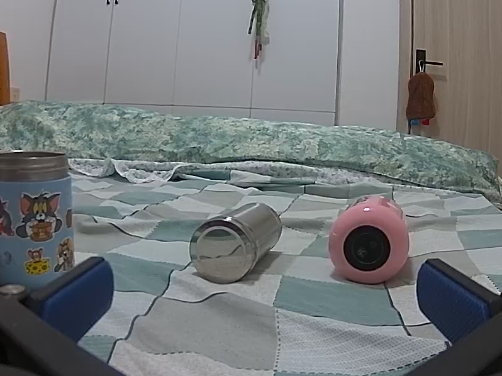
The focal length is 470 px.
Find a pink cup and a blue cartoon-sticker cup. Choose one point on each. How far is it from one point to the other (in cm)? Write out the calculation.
Pink cup: pixel (368, 237), depth ≈ 44.0 cm
Blue cartoon-sticker cup: pixel (26, 187), depth ≈ 33.4 cm
Offset in the image plane ≈ 29.3 cm
Depth offset = 44.0 − 33.4 = 10.6 cm
Straight-line distance = √(offset in the image plane² + depth offset²) = √(29.3² + 10.6²) = 31.2 cm
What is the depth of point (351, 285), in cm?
43.0
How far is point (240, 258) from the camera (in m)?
0.43
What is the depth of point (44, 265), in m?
0.35
